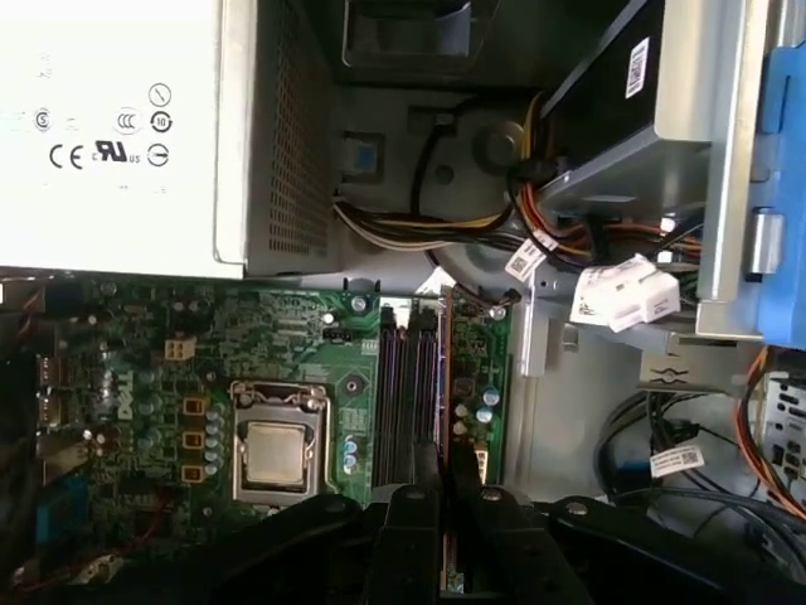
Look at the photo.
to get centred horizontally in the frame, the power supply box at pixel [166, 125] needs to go right.
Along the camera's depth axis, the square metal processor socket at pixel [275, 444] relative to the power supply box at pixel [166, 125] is farther.
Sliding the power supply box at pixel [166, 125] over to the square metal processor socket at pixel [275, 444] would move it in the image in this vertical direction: down.
